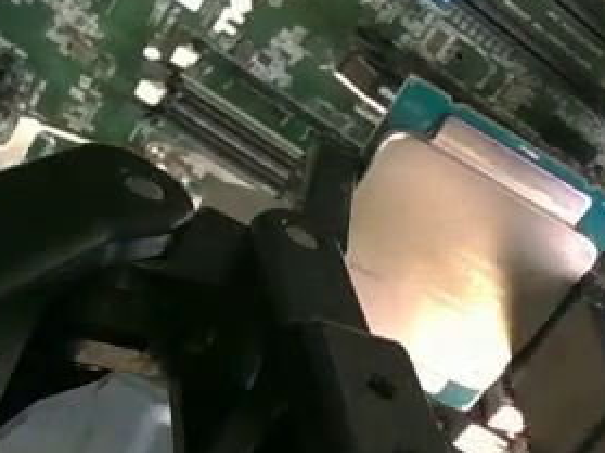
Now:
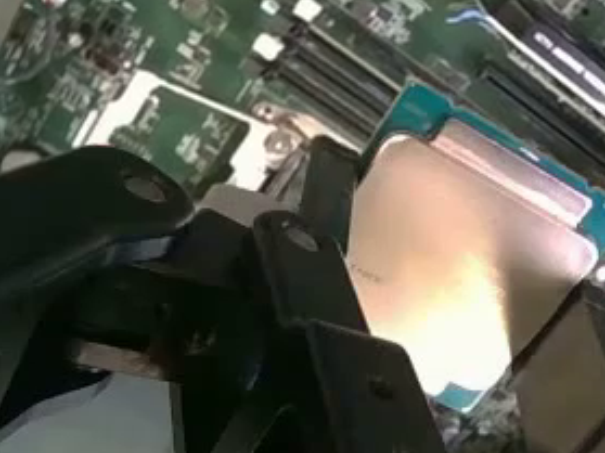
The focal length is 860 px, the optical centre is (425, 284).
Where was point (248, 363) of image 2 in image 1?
on the gripper
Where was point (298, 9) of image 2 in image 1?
[175, 58]
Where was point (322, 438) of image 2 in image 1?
on the gripper
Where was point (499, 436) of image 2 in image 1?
out of view
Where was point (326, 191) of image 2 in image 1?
on the gripper
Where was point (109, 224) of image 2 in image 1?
on the gripper
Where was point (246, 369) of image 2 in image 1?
on the gripper
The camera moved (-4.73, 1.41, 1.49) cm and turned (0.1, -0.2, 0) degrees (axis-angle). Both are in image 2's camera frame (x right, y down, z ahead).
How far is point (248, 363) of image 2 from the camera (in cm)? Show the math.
Same point in image 1: it moves with the camera, so can't triangulate
Depth by eye ≈ 10.0 cm
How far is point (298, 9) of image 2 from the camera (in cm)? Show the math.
Same point in image 1: (175, 58)
Lens distortion: small
With the camera's turn undone = (175, 58) rotated by (-0.1, 0.2, 0) degrees = (178, 60)
Shift in x = 178 − 298 = -120 px
Pixels from centre = 178 − 425 = -247 px
Depth = (focal length × move right − pixels from centre × move ahead) ÷ shift = (860 × (-4.73) − (-247) × 1.49) ÷ (-120) = (-4067.8 − (-368.03)) ÷ (-120) = -3699.77 ÷ (-120) = 30.8 cm
